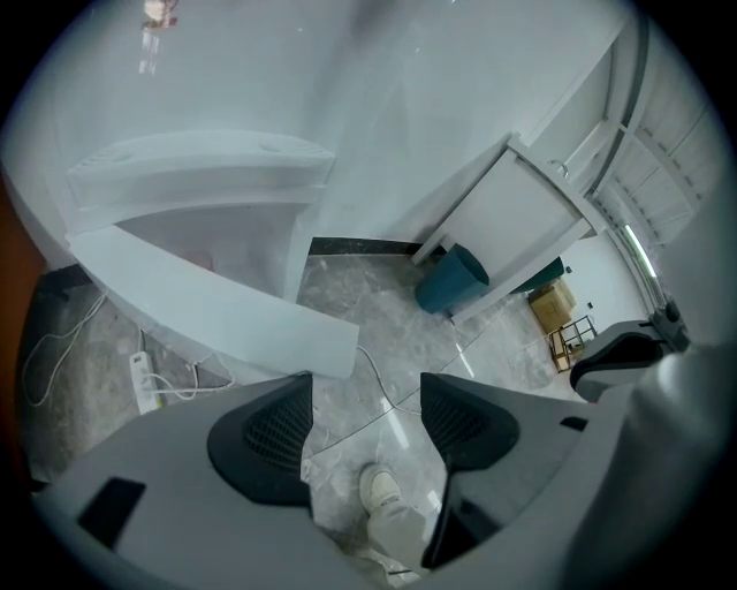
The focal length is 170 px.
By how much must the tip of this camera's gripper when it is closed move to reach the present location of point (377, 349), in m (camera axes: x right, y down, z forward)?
(0.024, 0.142, 0.459)

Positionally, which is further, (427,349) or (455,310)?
(455,310)

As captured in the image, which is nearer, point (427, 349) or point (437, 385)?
point (437, 385)

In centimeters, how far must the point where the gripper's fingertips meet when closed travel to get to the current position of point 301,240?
24.0

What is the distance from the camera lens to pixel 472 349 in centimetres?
81.3

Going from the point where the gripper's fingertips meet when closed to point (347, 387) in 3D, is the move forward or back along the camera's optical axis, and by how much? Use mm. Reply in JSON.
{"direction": "forward", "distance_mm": 343}

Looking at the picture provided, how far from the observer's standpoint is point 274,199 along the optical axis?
0.470ft

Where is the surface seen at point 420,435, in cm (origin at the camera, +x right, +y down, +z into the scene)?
(17.0, 45.8, 45.0)

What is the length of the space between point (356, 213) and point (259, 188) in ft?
1.668

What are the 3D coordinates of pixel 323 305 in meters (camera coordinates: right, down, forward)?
(-0.149, 0.047, 0.568)

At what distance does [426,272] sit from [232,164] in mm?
1028

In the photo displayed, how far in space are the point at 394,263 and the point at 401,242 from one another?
0.114 meters

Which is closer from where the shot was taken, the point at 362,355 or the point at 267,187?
the point at 267,187

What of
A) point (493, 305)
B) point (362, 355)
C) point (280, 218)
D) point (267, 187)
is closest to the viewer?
point (267, 187)

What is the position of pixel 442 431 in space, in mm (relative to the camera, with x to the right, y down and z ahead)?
(37, 68, 67)

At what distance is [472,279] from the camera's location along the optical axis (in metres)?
0.583

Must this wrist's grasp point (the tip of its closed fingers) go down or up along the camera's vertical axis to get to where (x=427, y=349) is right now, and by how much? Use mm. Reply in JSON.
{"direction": "down", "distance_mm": 184}

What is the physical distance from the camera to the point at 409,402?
50.3 centimetres

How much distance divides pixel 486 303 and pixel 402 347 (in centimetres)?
46.1

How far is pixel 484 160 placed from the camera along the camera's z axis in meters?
0.560

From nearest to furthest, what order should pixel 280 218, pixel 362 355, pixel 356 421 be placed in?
pixel 280 218 → pixel 356 421 → pixel 362 355

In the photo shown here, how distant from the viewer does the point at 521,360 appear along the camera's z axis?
1.044m

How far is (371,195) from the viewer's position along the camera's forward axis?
54.3cm

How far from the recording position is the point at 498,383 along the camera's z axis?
0.772 meters

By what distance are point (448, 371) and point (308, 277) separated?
680 mm

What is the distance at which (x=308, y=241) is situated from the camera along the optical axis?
0.278 m

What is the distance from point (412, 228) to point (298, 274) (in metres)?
0.654
